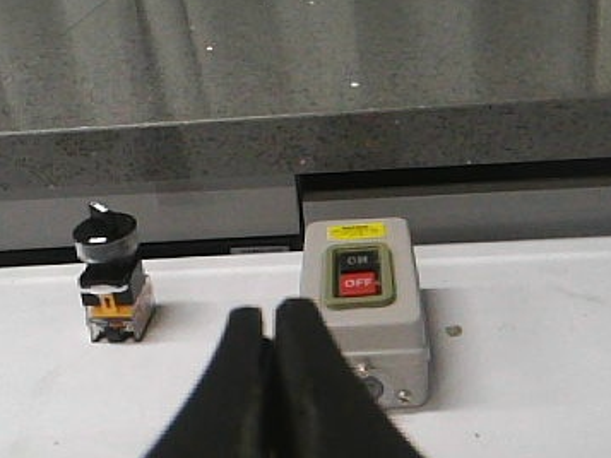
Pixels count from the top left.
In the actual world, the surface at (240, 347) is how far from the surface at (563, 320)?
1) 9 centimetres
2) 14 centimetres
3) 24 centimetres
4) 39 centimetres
4)
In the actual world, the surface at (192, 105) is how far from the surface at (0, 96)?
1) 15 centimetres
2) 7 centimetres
1)
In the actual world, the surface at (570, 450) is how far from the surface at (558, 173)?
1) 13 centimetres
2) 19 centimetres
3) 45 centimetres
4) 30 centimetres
2)
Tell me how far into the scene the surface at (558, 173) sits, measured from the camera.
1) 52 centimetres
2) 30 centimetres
1)
